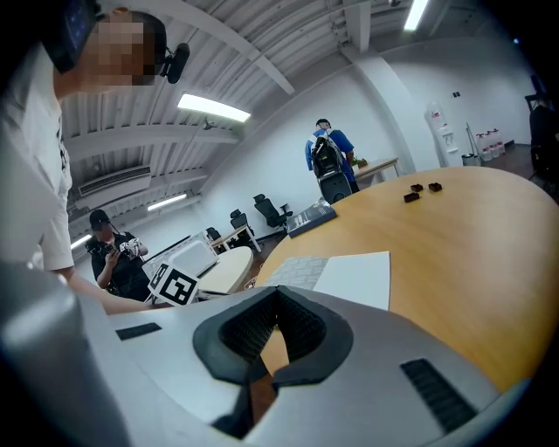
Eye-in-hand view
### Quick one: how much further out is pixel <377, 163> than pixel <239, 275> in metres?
~0.97 m

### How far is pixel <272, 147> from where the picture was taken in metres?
~2.75 m

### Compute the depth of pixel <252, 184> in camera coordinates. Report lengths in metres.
~3.35 m

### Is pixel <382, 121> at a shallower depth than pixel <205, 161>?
yes

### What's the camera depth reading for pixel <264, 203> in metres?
~3.05 m

